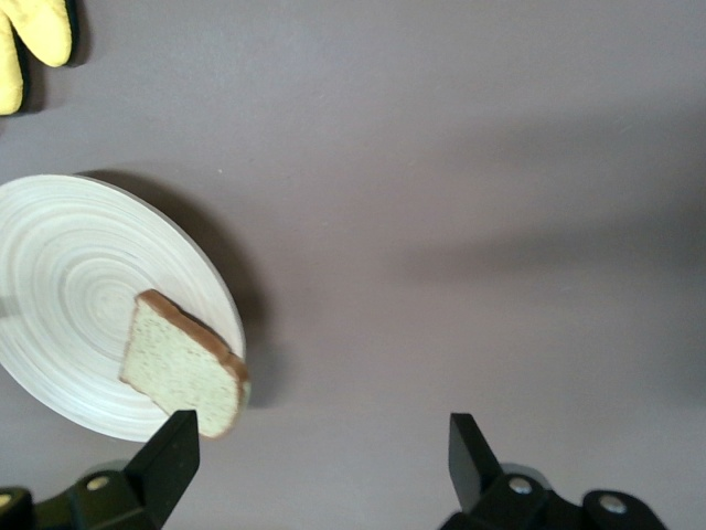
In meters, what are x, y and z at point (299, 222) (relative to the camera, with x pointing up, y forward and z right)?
(0.039, 0.379, -0.050)

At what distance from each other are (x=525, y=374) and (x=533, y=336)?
4.2 centimetres

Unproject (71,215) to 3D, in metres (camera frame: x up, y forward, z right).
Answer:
(0.047, 0.387, -0.261)

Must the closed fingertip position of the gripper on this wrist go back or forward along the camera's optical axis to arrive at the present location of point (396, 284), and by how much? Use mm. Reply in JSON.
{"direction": "forward", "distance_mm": 223}

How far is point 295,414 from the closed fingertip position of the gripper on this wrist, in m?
0.323

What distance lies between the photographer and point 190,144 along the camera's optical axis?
0.367 meters

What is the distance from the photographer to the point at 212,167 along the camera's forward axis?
14.67 inches

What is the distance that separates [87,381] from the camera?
1.570 feet

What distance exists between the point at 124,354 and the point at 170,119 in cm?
26.1

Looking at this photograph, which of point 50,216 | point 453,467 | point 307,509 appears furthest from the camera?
point 307,509

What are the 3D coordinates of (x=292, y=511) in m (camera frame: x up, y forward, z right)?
(-0.304, 0.525, -0.078)

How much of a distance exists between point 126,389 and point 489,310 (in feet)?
1.310

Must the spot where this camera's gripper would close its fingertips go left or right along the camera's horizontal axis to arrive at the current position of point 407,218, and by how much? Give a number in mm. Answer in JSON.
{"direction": "right", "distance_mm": 54}

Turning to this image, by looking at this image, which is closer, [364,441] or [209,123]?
[209,123]

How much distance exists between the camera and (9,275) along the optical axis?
0.432 meters

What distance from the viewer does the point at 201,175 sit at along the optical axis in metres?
0.377

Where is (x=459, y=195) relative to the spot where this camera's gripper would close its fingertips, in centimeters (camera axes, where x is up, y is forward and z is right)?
(11.7, 18.4, 9.5)

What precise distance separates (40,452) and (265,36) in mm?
612

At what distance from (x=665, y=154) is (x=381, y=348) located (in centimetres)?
28.1

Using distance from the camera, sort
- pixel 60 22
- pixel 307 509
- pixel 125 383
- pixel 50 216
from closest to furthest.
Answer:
1. pixel 60 22
2. pixel 50 216
3. pixel 125 383
4. pixel 307 509

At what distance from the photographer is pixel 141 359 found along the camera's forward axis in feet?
1.421

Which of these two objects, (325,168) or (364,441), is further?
(364,441)

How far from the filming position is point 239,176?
0.372 metres

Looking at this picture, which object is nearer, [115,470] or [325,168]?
[115,470]

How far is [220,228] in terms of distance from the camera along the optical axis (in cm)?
39.4

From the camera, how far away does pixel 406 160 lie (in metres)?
0.344

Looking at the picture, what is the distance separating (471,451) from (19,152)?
47.4 cm
